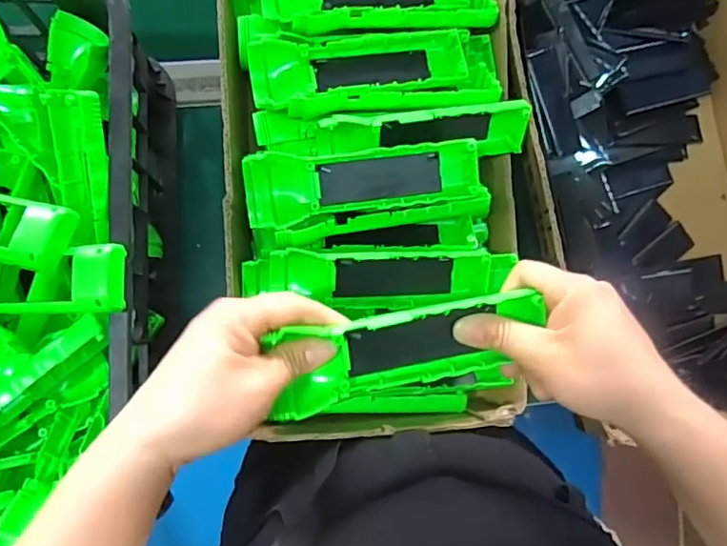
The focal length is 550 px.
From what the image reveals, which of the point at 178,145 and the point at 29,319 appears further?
the point at 178,145

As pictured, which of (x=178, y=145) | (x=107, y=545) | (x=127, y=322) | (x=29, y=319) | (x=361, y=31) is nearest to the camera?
(x=107, y=545)

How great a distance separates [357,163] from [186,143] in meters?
0.182

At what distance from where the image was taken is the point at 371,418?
16.97 inches

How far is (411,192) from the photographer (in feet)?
1.345

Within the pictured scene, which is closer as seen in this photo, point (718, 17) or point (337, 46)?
point (337, 46)

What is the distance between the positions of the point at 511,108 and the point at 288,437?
29.6 cm

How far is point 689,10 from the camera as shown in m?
0.522

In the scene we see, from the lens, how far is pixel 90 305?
328 mm

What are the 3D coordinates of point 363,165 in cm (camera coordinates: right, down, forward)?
(0.0, -7.8, 40.2)

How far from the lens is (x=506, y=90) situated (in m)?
0.461

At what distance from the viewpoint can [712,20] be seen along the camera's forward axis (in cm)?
52.6

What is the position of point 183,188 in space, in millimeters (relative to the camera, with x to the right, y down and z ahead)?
(-160, -75, 491)

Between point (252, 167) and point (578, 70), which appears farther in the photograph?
point (578, 70)

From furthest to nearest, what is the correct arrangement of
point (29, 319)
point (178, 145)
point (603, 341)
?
1. point (178, 145)
2. point (29, 319)
3. point (603, 341)

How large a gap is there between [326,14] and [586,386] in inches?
12.42

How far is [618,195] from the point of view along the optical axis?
511 mm

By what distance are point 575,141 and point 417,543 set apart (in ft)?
1.240

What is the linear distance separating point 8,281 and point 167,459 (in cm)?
22.6

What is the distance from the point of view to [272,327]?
0.956ft

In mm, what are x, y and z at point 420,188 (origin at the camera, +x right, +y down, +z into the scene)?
(42, -63, 412)

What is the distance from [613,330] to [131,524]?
10.05 inches

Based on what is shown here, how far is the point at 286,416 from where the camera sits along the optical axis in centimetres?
30.5
